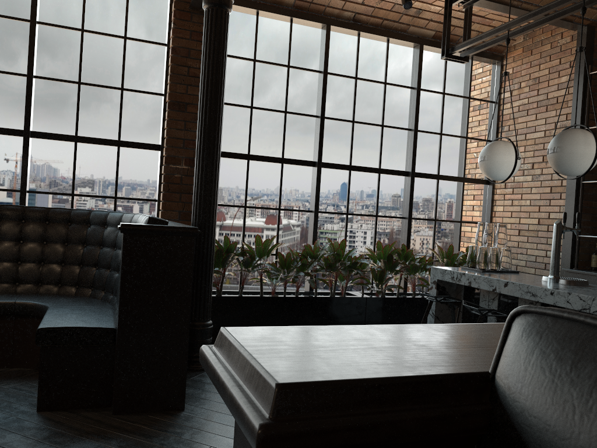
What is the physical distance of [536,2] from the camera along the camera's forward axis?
5151mm

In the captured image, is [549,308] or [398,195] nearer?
[549,308]

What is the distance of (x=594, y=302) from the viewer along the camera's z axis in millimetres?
3070

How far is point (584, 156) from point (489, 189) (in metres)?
3.23

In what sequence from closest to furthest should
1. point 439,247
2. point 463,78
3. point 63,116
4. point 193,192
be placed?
point 193,192
point 63,116
point 439,247
point 463,78

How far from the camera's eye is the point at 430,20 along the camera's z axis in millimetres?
6000

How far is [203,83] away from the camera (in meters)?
4.11

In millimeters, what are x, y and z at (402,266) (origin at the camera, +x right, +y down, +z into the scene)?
(1167, 481, 5798)

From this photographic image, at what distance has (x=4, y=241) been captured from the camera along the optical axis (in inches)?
168

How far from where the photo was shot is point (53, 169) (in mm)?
4916

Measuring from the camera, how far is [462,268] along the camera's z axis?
15.0 ft

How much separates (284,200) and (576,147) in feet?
9.97

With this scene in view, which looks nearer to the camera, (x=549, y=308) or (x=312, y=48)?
(x=549, y=308)

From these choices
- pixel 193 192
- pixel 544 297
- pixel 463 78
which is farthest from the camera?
pixel 463 78

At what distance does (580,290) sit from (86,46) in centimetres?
472

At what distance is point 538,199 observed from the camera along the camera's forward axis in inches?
236

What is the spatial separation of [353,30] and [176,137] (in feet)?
7.90

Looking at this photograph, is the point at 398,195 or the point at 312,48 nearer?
the point at 312,48

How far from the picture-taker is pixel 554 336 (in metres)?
0.33

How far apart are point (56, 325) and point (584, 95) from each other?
215 inches

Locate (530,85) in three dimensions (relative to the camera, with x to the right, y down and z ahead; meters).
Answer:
(2.78, -1.66, 6.21)

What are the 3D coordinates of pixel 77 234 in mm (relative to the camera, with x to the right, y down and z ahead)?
(-1860, 86, 4357)

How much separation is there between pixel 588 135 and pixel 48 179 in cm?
457
